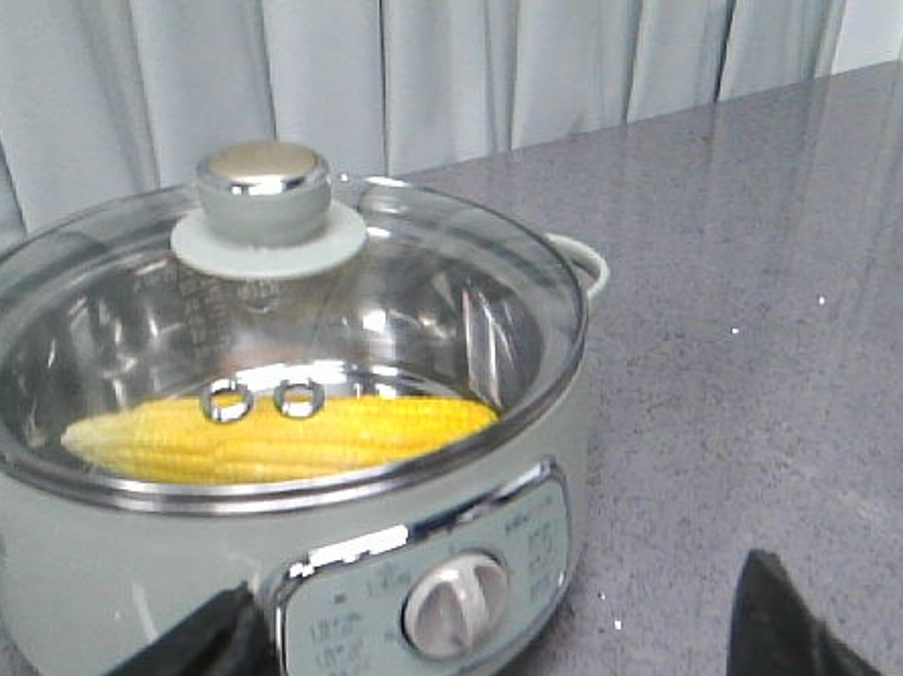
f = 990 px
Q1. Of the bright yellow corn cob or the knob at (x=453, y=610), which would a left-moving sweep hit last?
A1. the bright yellow corn cob

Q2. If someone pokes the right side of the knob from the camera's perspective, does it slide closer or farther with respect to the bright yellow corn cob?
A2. closer

